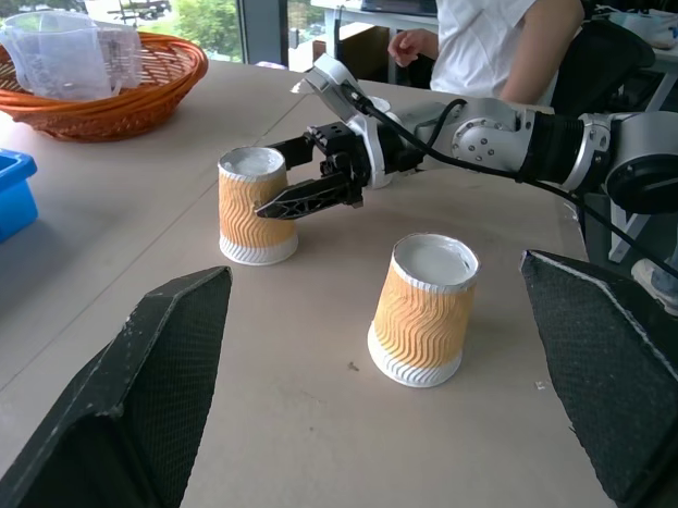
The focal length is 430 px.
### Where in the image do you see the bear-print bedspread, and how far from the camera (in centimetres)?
I don't see the bear-print bedspread anywhere in the frame.

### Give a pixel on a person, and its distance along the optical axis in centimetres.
(485,34), 87 centimeters

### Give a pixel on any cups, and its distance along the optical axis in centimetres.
(420,308), 26 centimeters

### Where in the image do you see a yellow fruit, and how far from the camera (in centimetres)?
There isn't a yellow fruit in this view.

